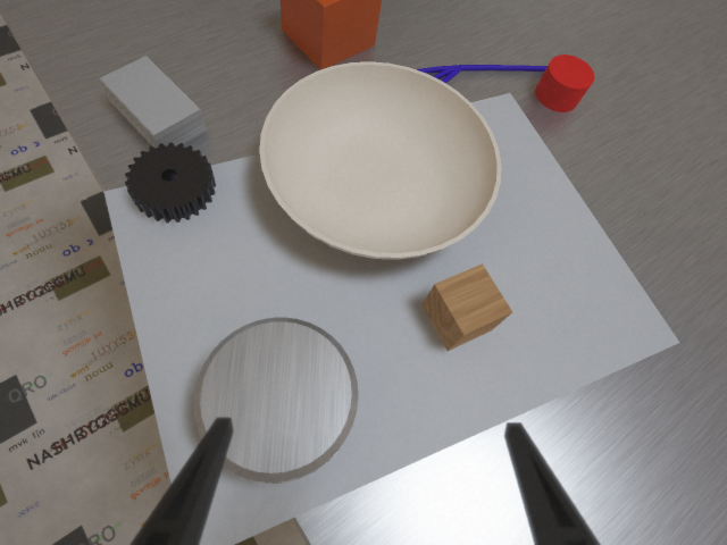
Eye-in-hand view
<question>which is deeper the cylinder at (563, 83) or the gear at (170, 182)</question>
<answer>the cylinder</answer>
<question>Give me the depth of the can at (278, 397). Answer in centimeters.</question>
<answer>about 24.2 centimetres</answer>
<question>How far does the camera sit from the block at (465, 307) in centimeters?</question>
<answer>about 27.5 centimetres</answer>
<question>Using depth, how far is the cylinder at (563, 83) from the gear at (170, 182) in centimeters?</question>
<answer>about 31.2 centimetres</answer>
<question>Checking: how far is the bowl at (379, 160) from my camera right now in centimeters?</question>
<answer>about 35.2 centimetres</answer>
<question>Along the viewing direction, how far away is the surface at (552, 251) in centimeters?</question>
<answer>about 34.0 centimetres</answer>
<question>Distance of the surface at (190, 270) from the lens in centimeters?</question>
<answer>about 30.3 centimetres</answer>
